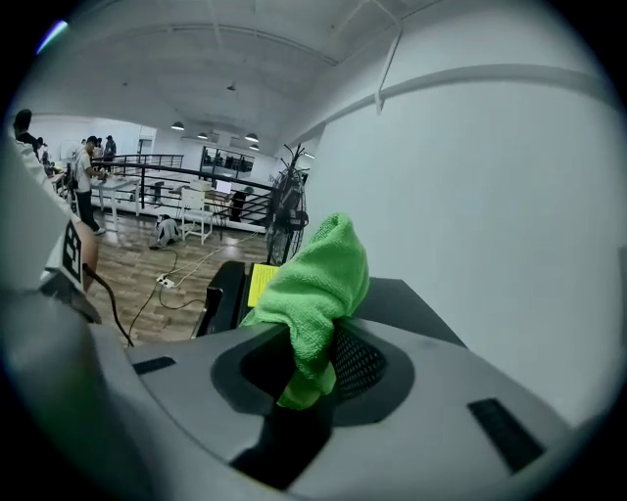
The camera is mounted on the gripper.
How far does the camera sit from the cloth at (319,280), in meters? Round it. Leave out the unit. 0.10
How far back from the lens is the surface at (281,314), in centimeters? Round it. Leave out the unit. 9
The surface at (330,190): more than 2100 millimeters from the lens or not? nope
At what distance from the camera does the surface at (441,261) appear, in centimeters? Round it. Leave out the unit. 42
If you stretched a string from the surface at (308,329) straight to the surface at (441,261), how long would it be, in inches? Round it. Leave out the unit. 22
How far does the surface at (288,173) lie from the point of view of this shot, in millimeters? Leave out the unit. 1600
